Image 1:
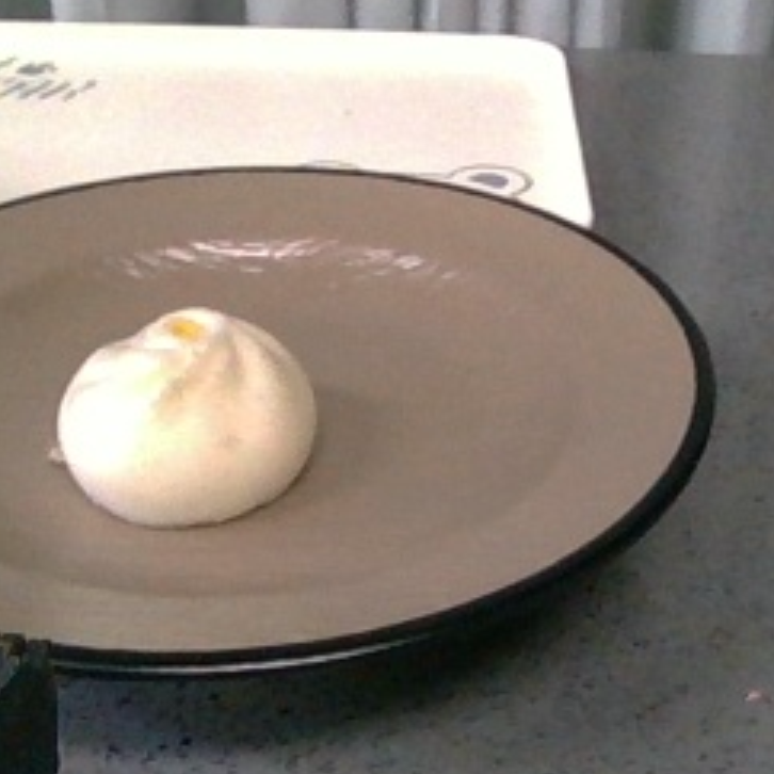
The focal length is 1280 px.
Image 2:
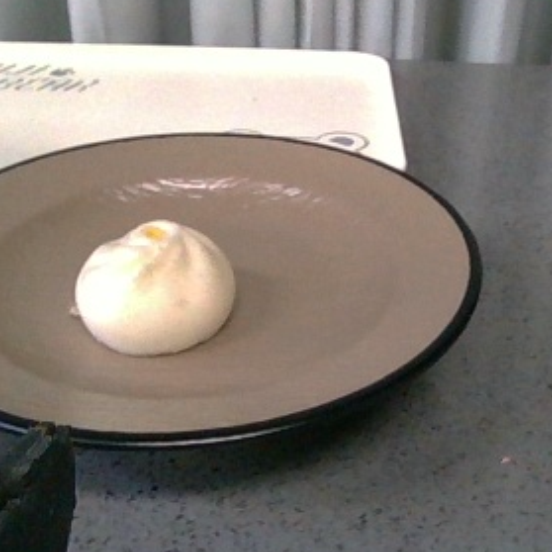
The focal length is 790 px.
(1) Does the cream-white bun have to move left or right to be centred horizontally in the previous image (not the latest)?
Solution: right
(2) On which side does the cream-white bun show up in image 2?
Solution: left
